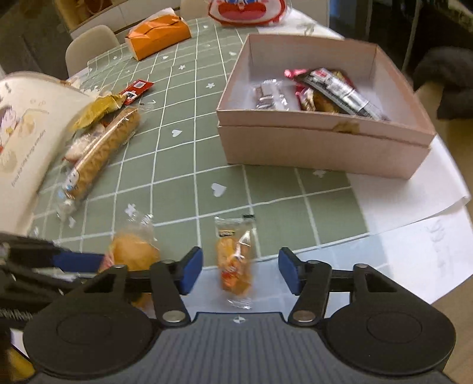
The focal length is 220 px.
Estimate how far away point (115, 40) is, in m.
0.92
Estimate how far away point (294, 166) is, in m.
0.21
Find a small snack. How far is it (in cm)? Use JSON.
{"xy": [235, 266], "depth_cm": 15.9}
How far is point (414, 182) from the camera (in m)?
0.18
